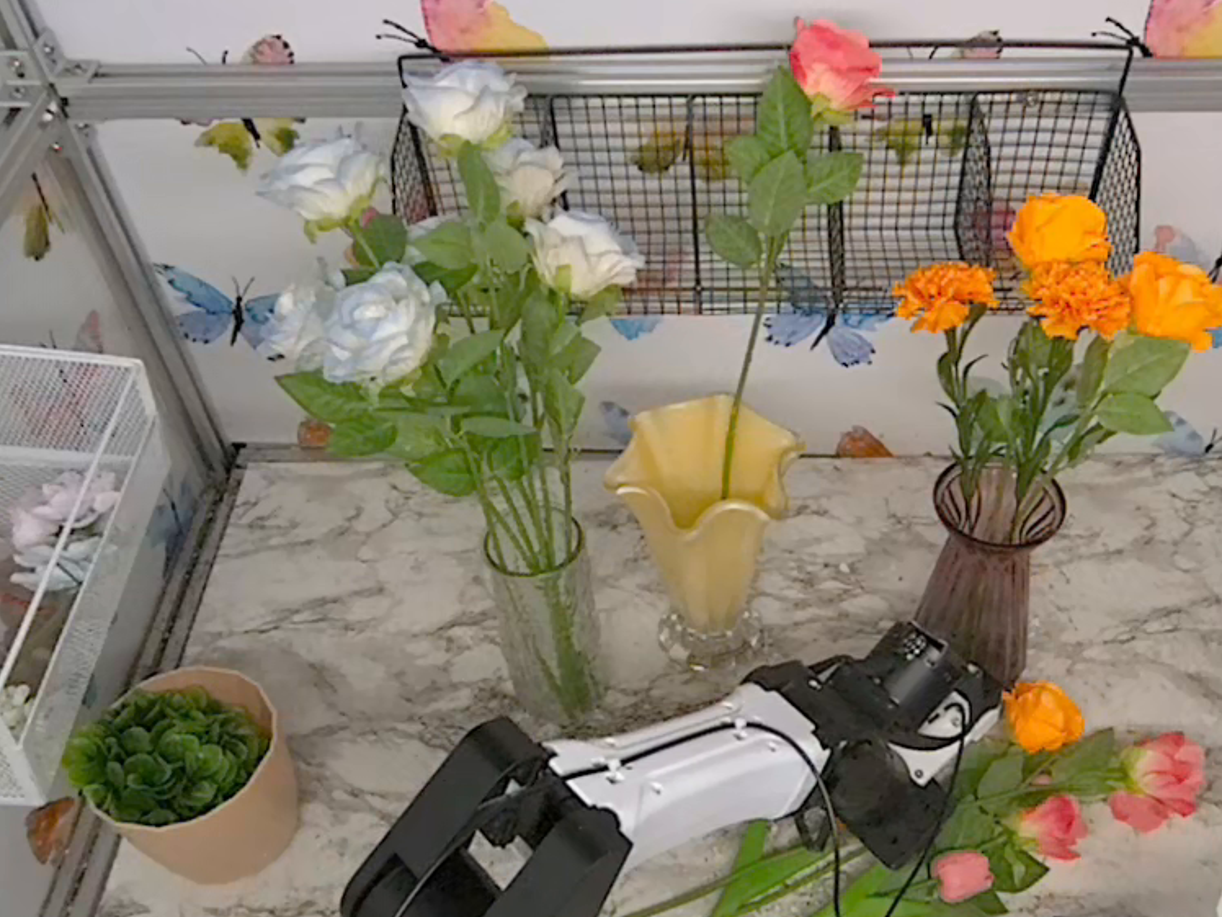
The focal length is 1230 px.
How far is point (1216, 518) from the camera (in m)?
1.185
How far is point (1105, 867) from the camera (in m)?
0.955
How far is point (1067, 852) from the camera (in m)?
0.937
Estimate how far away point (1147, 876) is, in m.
0.953
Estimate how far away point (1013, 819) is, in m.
0.947
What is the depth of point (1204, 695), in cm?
105.8
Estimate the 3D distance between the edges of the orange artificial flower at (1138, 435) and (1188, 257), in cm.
12.0
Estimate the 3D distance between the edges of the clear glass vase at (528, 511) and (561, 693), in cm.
15.9
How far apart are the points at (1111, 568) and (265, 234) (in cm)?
77.4
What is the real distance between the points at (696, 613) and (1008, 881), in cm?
32.2
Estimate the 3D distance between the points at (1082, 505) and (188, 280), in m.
0.861
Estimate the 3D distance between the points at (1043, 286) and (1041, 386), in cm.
7.9
